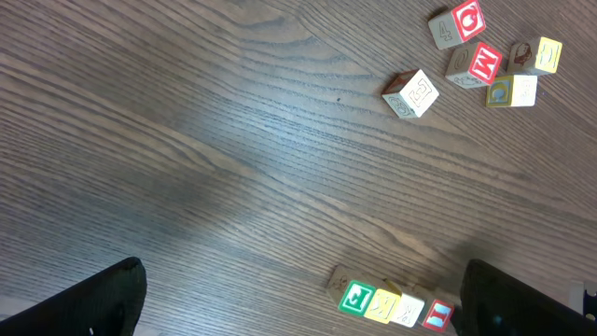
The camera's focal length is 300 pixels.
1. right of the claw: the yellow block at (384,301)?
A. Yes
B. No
A.
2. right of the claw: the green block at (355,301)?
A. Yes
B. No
A.
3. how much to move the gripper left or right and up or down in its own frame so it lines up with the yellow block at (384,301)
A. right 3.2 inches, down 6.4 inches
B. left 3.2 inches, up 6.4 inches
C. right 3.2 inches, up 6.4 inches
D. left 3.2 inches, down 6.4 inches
A.
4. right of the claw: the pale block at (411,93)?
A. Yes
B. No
A.
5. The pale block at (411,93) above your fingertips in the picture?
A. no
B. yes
B.
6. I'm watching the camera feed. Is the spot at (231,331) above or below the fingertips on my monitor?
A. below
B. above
A.
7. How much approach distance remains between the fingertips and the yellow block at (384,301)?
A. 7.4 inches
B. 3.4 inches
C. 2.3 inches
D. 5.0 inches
D.
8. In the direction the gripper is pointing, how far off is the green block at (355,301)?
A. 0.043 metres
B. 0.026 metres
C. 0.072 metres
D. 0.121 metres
D.
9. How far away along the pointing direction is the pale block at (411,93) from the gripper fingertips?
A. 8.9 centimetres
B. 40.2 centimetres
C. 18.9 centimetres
C.
